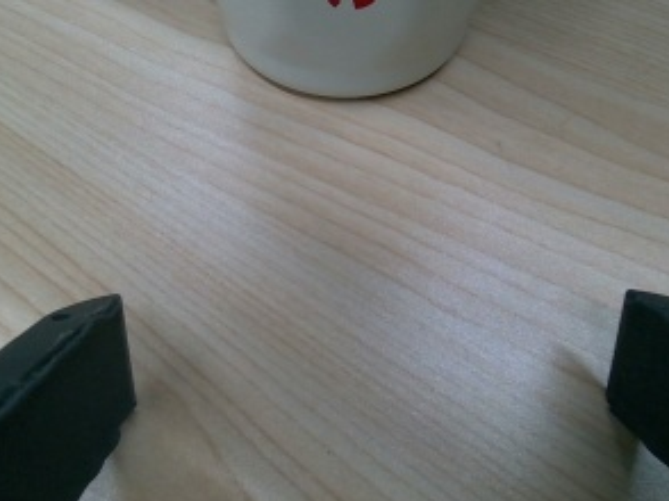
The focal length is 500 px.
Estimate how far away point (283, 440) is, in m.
0.094
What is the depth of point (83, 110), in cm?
13.2
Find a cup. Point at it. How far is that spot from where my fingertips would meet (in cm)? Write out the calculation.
Where the fingertips would meet: pixel (366, 301), depth ≈ 11.2 cm
Cup: pixel (340, 48), depth ≈ 11.9 cm
Forward = object depth - fingertip depth = 11.9 - 11.2 = 0.7 cm
Right of the fingertips ≈ -0.6 cm
Down from the fingertips ≈ -6.1 cm
Total distance = √(forward² + right² + down²) = √(0.7² + (-0.6)² + (-6.1)²) = 6.2 cm
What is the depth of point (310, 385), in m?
0.098
